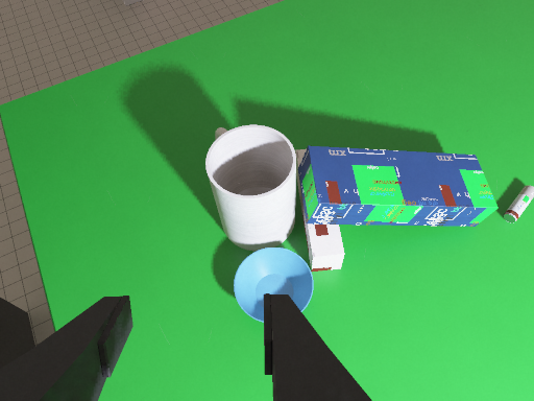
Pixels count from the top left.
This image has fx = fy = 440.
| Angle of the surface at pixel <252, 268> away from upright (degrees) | 38 |
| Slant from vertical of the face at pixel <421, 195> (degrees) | 76 |
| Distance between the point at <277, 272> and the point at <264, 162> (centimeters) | 12 |
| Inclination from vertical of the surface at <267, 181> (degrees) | 0 |
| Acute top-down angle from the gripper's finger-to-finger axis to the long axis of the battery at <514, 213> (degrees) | 46 |
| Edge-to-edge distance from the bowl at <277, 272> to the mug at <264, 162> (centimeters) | 1 |
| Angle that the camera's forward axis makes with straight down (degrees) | 31 |
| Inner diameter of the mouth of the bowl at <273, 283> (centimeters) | 8 |
